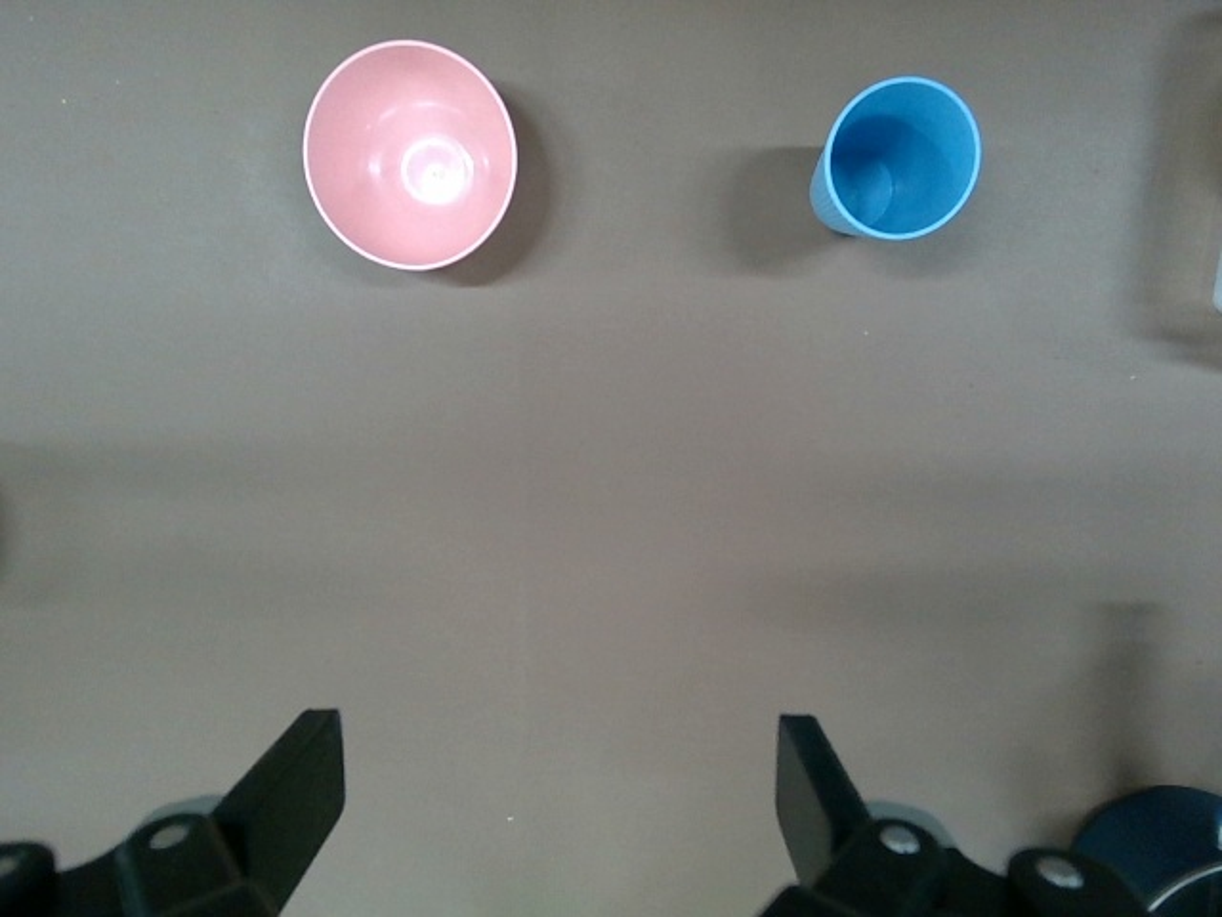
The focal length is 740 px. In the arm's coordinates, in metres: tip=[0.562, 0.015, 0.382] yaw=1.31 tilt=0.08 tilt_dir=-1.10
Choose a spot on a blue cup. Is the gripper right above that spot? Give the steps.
Blue cup: at (898, 170)
Spot straight below the gripper: (627, 453)
Error right in the image ≈ 0.178 m
Error up in the image ≈ 0.190 m
Image right, in the arm's axes = (cos(yaw), sin(yaw)) = (cos(1.31), sin(1.31)) = (0.258, 0.966)
Image up, in the arm's axes = (-sin(yaw), cos(yaw)) = (-0.966, 0.258)
Move = error right × image right + error up × image up = 0.178 × (0.258, 0.966) + 0.190 × (-0.966, 0.258) = (-0.138, 0.221) m
Goal = tip + move = (0.562, 0.015) + (-0.138, 0.221) = (0.424, 0.236) m
Distance to move = √((-0.138)² + 0.221²) = 0.261 m
Lined up (within 0.02 m)? 0.261 ≥ 0.02, so no
